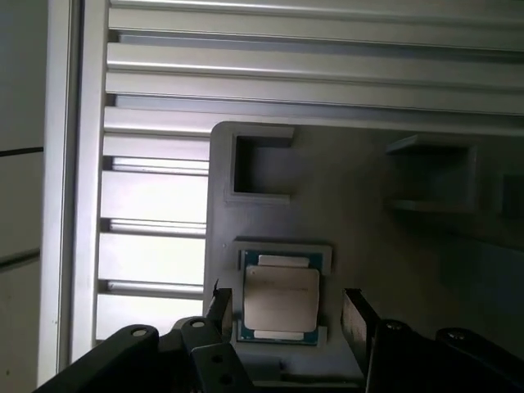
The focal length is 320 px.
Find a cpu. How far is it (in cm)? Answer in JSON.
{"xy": [280, 299], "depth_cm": 18.5}
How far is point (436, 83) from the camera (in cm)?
20.1
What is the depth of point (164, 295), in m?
0.209
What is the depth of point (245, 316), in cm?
18.5
